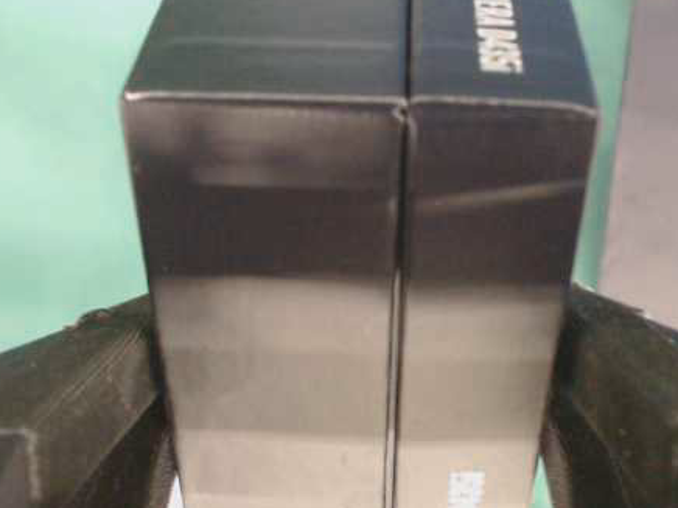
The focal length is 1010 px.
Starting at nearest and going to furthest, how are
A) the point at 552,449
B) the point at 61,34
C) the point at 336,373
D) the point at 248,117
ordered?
1. the point at 248,117
2. the point at 336,373
3. the point at 552,449
4. the point at 61,34

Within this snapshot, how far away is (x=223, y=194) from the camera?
4.16 inches

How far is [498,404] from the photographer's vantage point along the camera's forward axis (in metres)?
0.124

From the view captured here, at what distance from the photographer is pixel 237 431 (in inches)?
5.04

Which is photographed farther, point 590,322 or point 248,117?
point 590,322

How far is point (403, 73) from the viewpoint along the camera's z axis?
0.103 m

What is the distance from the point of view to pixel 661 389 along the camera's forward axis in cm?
10.4

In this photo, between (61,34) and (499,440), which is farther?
(61,34)

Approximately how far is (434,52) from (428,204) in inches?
0.63

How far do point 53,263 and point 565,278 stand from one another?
41.2 centimetres

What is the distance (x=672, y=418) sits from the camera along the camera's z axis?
0.322 ft

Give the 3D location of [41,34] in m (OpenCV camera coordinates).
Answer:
(-0.134, -0.099, 0.462)

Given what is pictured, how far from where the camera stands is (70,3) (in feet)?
1.495

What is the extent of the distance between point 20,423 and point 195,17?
46mm

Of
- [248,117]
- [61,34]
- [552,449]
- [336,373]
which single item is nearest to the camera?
[248,117]

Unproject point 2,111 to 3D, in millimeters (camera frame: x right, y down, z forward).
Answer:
(-156, -67, 476)

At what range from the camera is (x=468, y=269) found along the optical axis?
0.111m

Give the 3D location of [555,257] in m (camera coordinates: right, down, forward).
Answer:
(0.024, 0.000, 0.109)

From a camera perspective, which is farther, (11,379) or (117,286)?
(117,286)

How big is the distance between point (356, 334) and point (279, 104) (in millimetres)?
31

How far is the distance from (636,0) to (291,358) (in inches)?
9.41

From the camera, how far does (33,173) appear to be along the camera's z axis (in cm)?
48.0

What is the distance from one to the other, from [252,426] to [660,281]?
241mm
